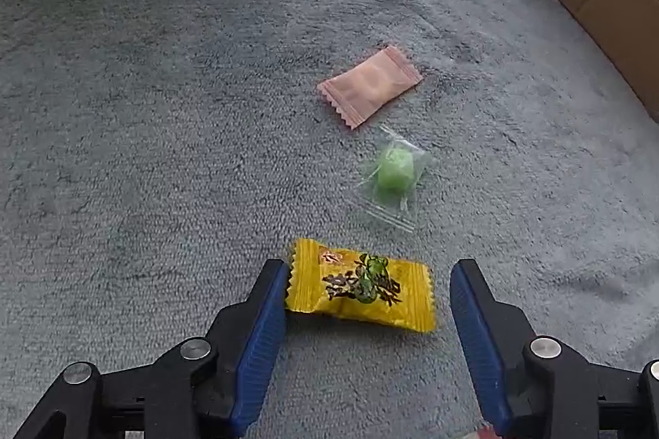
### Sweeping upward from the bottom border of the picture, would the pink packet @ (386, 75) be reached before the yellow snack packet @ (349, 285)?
No.

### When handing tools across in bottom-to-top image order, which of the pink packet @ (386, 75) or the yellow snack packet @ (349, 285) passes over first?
The yellow snack packet.

